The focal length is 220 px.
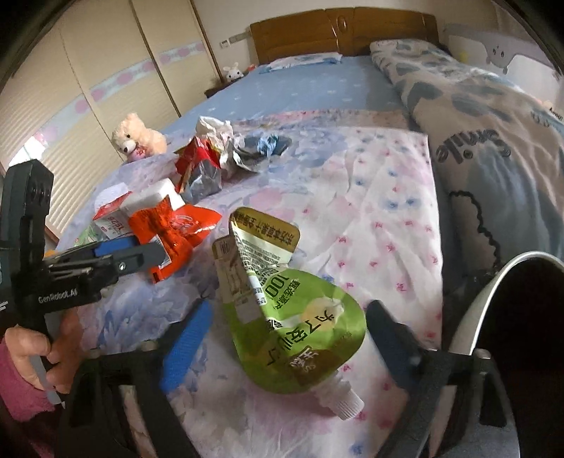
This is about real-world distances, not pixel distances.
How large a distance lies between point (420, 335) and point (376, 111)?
579mm

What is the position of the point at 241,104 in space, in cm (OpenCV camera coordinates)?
(-20.0, -61.2, 81.6)

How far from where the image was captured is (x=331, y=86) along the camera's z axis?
0.733m

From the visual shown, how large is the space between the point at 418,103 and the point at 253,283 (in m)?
0.537

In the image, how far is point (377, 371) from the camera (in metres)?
0.098

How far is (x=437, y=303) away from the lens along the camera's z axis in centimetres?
11.1

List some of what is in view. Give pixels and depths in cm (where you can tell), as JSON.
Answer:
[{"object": "bin", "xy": [494, 303]}, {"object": "green pouch", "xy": [293, 317], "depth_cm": 10.3}]

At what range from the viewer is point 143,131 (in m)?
0.492

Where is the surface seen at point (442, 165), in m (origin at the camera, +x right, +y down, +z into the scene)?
(0.237, -0.117, 0.252)

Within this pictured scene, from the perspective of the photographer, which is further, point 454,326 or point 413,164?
point 413,164

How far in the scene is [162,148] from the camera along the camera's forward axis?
21.79 inches

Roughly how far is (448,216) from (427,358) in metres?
0.264

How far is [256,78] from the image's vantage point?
1270 millimetres

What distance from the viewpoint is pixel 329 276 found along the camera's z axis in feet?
0.470

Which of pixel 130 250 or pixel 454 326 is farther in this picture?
pixel 130 250

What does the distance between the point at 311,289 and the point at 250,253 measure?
42 millimetres

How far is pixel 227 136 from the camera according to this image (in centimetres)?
31.4

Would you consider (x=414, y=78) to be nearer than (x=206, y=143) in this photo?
No
